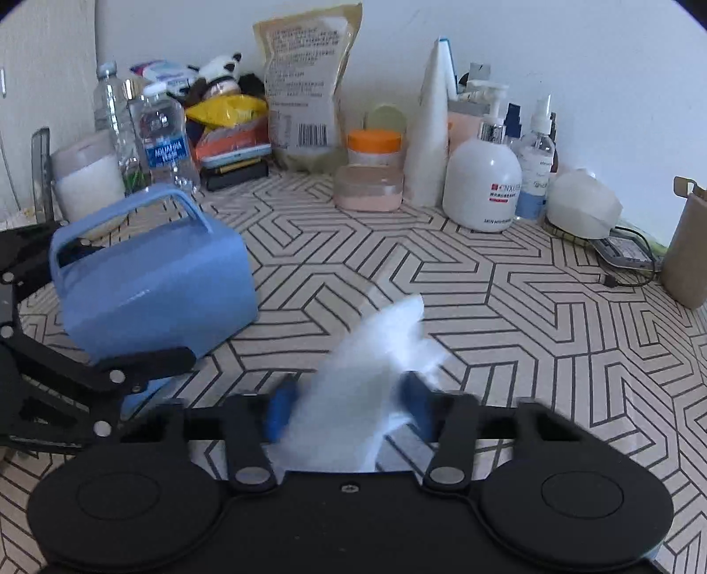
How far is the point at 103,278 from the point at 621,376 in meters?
0.313

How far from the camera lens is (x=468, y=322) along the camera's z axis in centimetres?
20.5

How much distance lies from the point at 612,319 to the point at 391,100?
406 millimetres

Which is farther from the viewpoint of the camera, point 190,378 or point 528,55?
point 528,55

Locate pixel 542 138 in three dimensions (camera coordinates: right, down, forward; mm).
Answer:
(197, -172, 261)

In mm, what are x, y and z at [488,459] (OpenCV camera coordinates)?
(66, 72, 134)

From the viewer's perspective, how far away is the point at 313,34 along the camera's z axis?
29.6cm

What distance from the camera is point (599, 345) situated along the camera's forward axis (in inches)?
7.29

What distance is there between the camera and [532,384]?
16.7 cm

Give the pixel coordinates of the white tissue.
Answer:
(371, 375)

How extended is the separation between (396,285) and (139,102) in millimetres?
457

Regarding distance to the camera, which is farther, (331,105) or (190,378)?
(331,105)

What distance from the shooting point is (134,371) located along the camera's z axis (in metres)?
0.127

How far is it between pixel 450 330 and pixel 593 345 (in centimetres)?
11.1

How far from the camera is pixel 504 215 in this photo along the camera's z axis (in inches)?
10.98

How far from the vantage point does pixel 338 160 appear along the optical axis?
387mm

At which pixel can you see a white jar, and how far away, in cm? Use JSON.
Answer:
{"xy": [89, 177], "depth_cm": 26.1}

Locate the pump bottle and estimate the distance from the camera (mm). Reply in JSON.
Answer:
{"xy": [484, 186], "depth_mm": 266}

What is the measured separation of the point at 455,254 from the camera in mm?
267

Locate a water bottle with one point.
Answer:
[166,141]

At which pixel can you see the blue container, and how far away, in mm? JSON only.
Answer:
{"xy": [155, 278], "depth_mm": 138}

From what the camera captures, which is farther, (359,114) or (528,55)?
(359,114)
